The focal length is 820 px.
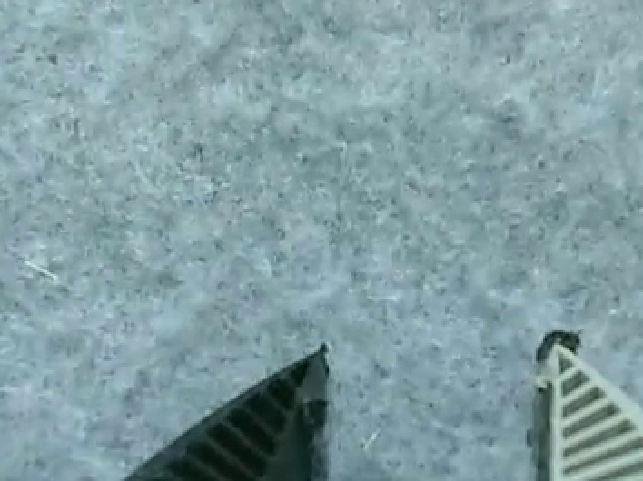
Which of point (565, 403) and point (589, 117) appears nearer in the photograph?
point (565, 403)

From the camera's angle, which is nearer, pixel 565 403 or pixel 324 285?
pixel 565 403

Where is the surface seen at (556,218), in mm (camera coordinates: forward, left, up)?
(133, -39, 4)

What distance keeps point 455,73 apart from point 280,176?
0.035 metres

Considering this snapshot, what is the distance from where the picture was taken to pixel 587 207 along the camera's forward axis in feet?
0.436

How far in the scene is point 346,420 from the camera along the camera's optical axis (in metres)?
0.135

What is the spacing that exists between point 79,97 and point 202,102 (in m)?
0.023

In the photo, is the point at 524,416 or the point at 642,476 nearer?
the point at 642,476

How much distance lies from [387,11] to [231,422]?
75mm

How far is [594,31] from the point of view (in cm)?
13.6

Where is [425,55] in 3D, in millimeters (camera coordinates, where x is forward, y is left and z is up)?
(140, -18, 32)

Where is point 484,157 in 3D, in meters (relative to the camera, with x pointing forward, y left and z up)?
(0.137, -0.027, 0.014)

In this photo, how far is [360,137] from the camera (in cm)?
14.1

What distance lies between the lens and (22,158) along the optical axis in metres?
0.151

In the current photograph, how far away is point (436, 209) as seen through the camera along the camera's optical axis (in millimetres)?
137

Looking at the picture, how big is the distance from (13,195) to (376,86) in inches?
2.68

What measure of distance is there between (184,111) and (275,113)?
0.016 m

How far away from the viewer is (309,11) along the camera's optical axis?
14.5 cm

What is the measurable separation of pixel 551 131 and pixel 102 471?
95mm

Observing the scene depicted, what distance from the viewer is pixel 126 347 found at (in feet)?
0.470

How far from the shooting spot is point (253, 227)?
0.142m
